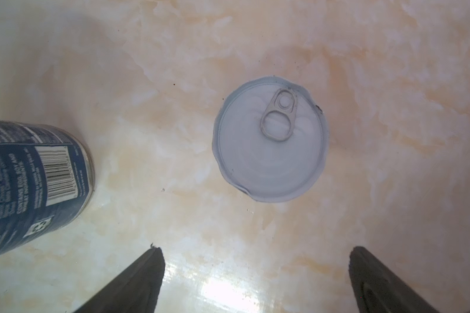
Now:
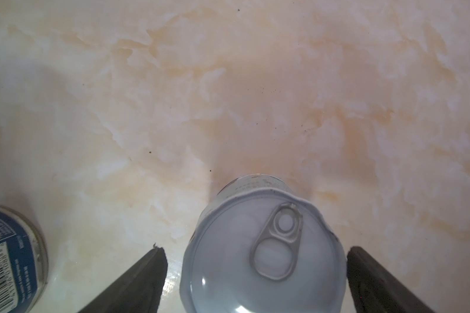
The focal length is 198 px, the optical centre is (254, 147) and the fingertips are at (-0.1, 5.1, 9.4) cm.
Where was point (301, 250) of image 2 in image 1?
[296, 120]
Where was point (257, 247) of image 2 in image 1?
[265, 118]
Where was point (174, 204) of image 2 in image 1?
[194, 126]
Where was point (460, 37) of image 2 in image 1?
out of view
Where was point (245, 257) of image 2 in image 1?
[257, 125]
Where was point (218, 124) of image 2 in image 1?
[228, 62]
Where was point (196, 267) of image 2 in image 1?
[222, 134]
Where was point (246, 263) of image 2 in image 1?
[258, 129]
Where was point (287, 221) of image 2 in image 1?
[286, 100]
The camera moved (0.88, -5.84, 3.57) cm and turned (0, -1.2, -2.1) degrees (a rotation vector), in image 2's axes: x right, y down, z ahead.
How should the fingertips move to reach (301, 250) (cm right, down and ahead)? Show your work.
Same point in image 1: (296, 120)
Lens distortion: small
With the camera's turn undone = (296, 120) rotated by (0, 1.2, 2.1) degrees = (301, 122)
Disparity in y = 122 − 250 = -128 px
Pixels from centre = 122 − 147 = -25 px
Depth = (focal length × move down − pixels from centre × move ahead) / disparity = (198 × (-5.84) − (-25) × 3.57) / (-128) = (-1156.32 − (-89.25)) / (-128) = -1067.07 / (-128) = 8.3 cm
Right of the camera ≈ 2.0 cm
Down from the camera ≈ 4.0 cm
Offset = (right, down, depth) − fingertips = (2.0, 4.0, 8.3) − (-0.1, 5.1, 9.4) = (2.1, -1.1, -1.1) cm
Would the fingertips close on that exact spot? maybe
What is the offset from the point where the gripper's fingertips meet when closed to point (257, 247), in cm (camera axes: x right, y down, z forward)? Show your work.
Same point in image 1: (265, 118)
Lens distortion: small
With the camera's turn undone = (265, 118) rotated by (0, 1.2, 2.1) degrees = (270, 118)
Disparity in y = 118 − 247 = -129 px
Pixels from centre = 118 − 147 = -29 px
Depth = (focal length × move down − pixels from centre × move ahead) / disparity = (198 × (-5.84) − (-29) × 3.57) / (-129) = (-1156.32 − (-103.53)) / (-129) = -1052.79 / (-129) = 8.2 cm
Right of the camera ≈ 0.1 cm
Down from the camera ≈ 3.9 cm
Offset = (right, down, depth) − fingertips = (0.1, 3.9, 8.2) − (-0.1, 5.1, 9.4) = (0.2, -1.2, -1.2) cm
Would the fingertips close on that exact spot? maybe
